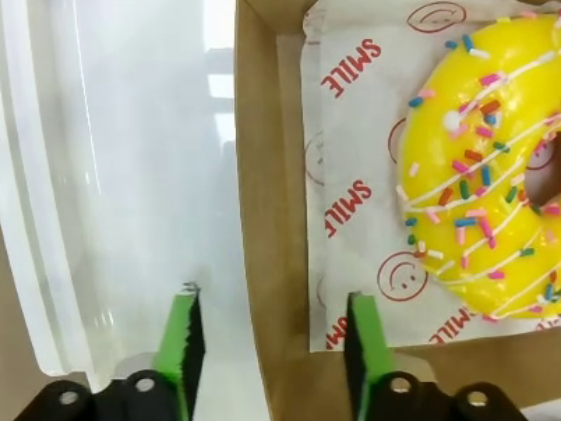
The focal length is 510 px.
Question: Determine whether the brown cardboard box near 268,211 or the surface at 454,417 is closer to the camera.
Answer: the surface at 454,417

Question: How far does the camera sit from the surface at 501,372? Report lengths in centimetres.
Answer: 16.5 cm

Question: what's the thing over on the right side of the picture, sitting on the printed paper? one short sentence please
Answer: it's a donut with yellow icing, white drizzle and colorful sprinkles.

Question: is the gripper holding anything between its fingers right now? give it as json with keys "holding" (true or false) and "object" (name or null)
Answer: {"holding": false, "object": null}

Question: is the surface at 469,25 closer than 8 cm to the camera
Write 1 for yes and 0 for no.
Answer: 0

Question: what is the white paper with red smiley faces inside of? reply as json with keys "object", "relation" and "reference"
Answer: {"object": "white paper with red smiley faces", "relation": "in", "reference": "brown cardboard box"}

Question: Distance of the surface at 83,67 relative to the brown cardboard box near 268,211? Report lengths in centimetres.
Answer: 7.4 cm

